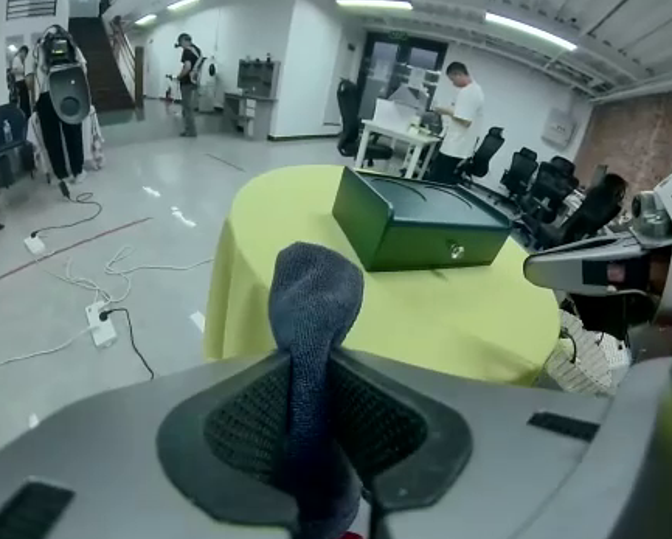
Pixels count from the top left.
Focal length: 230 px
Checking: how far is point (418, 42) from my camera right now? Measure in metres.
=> Its depth is about 3.73 m.
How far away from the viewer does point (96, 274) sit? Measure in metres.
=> The camera is 0.87 m from point (96, 274).
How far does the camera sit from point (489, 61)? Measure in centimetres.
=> Roughly 330 cm.
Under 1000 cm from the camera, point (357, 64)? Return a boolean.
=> True
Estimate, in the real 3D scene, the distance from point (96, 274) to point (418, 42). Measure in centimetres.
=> Looks like 656 cm.
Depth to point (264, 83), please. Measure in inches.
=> 118 in from the camera.
